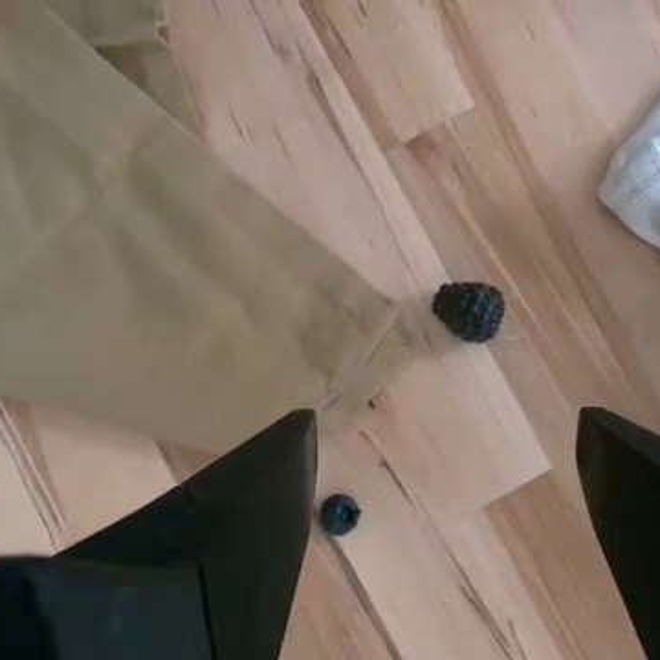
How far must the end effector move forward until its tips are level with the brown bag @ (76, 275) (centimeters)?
Around 12.4 centimeters.
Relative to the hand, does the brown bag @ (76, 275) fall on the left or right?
Left.
